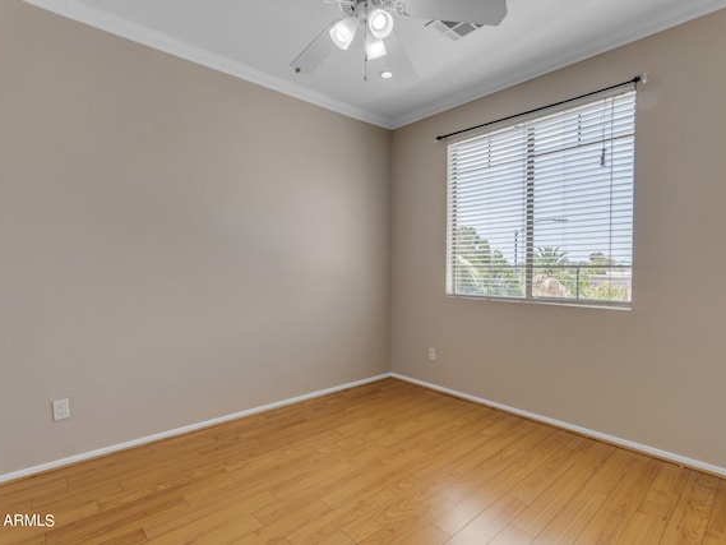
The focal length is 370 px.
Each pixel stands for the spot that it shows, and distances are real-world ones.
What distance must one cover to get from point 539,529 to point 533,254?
1882 mm

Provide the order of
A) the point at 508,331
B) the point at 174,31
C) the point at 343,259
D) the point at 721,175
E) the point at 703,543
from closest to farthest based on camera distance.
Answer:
1. the point at 703,543
2. the point at 721,175
3. the point at 174,31
4. the point at 508,331
5. the point at 343,259

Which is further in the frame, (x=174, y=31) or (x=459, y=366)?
(x=459, y=366)

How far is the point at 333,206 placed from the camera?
354cm

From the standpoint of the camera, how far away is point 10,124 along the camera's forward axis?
2.09 metres

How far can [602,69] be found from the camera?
8.22 feet

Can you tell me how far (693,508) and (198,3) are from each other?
379cm

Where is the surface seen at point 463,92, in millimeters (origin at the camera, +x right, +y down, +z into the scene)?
(887, -1576, 3244)

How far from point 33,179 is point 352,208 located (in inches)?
92.4

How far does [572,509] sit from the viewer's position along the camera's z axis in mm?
1812

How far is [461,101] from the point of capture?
3322 millimetres

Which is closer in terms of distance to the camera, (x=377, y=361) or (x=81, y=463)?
(x=81, y=463)

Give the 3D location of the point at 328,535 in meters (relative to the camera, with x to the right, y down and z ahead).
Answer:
(-0.15, 1.17, 1.66)

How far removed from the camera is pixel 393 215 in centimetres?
403

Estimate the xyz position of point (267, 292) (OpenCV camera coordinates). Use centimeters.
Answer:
(-79, 17, 311)

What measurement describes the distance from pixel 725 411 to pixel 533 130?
2200 millimetres

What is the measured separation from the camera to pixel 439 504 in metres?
1.87

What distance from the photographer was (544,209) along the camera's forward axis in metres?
2.84

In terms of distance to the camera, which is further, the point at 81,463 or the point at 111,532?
the point at 81,463

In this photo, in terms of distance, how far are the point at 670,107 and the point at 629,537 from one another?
93.2 inches

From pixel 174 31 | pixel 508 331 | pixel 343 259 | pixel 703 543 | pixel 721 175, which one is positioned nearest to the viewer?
pixel 703 543

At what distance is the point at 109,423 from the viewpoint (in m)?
2.39

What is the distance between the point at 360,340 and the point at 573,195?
2.29 m
